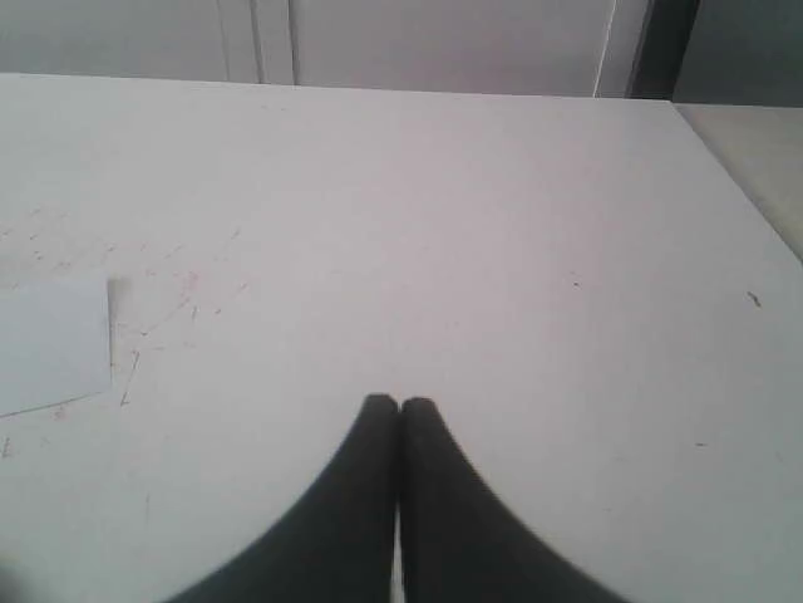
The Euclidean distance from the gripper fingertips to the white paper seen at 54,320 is 32.8 cm.
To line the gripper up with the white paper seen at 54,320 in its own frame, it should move 20.5 cm to the left and 8.2 cm down.
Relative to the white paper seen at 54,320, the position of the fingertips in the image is lower.
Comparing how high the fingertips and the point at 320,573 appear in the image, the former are higher.
